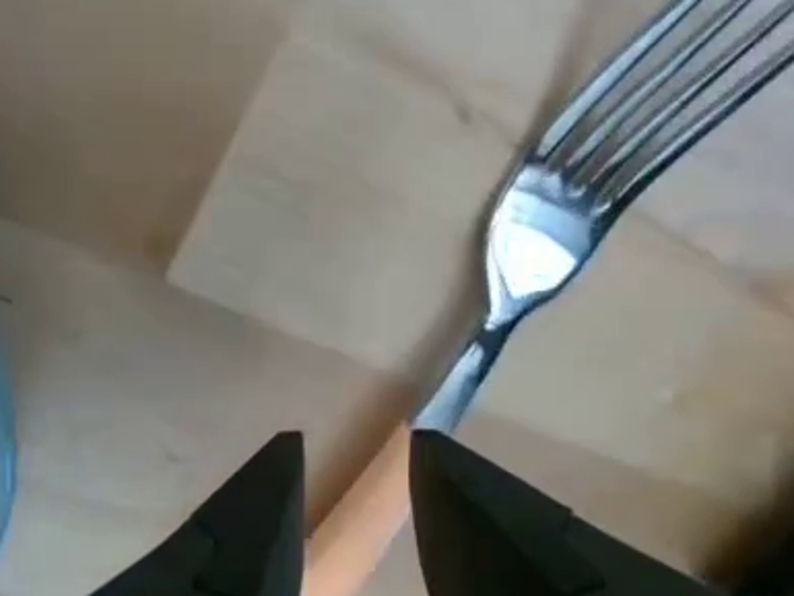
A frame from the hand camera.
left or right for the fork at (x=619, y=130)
right
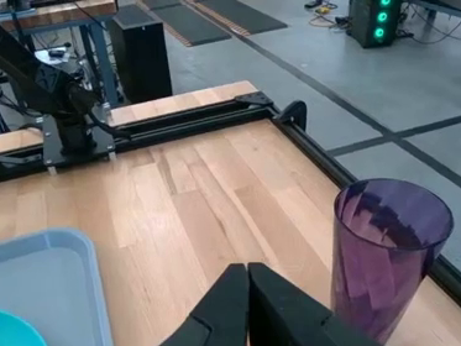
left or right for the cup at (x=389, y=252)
right
